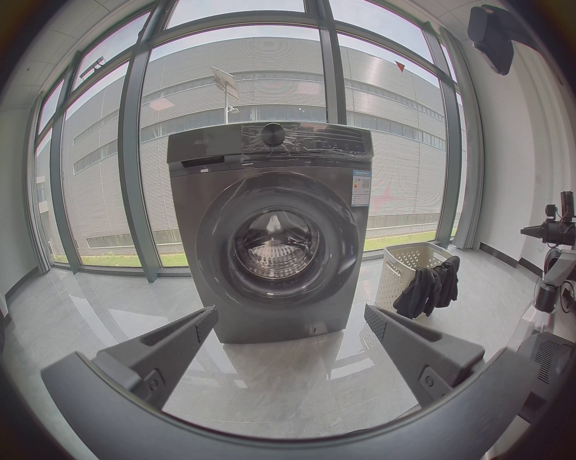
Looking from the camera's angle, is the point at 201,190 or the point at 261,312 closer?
the point at 201,190

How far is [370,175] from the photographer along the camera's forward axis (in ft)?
1.390

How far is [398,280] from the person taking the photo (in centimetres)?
58.7

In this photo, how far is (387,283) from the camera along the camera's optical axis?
675mm

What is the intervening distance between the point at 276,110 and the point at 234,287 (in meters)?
1.058

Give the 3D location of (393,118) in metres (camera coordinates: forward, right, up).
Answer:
(0.936, 0.857, 0.897)

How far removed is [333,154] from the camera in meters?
0.383

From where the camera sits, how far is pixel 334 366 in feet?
1.597

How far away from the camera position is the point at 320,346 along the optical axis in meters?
0.586

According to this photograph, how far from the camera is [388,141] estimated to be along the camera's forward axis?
102.4cm

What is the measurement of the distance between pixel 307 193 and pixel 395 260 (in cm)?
53.8

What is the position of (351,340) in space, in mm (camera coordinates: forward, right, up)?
(593, 294, -513)

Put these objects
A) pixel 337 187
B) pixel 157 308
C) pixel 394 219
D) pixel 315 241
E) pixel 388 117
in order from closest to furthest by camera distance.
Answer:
pixel 337 187
pixel 315 241
pixel 157 308
pixel 388 117
pixel 394 219

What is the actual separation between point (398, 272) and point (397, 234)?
3.113ft

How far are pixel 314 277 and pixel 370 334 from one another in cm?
47.0

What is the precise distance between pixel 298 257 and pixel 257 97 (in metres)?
1.041

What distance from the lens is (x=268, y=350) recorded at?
1.888ft

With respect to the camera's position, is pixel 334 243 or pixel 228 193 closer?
pixel 228 193

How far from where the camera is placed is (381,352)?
1.663ft

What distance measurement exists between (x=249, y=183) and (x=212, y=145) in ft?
0.466

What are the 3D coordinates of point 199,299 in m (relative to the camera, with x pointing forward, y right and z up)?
(0.873, -0.569, -0.450)

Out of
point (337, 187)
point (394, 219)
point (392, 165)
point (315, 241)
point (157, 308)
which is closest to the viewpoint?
point (337, 187)

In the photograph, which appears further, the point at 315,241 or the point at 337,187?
the point at 315,241
